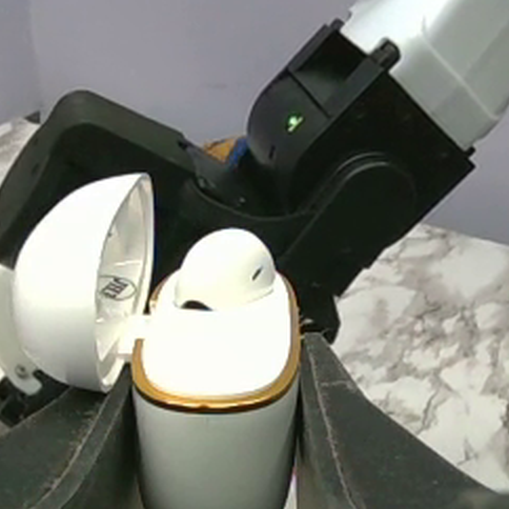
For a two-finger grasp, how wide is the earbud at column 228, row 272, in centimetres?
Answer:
1.5cm
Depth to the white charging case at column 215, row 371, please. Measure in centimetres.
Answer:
10.8cm
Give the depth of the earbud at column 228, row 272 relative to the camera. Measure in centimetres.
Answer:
13.0cm
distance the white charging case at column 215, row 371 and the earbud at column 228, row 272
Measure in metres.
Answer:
0.025m
